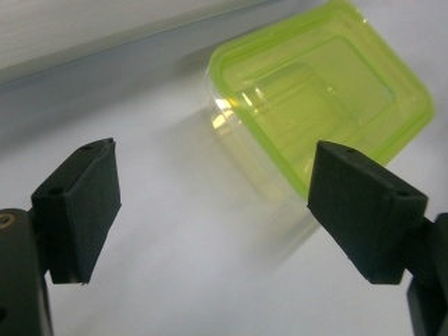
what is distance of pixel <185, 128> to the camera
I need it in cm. Roughly 20.4 centimetres
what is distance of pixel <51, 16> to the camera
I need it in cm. Roughly 18.1 centimetres
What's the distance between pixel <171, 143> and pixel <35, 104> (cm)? Roughly 8.5 centimetres
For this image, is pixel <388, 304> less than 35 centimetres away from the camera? Yes
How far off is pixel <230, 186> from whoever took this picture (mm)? Roughly 199 millimetres
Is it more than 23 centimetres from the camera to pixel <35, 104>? No
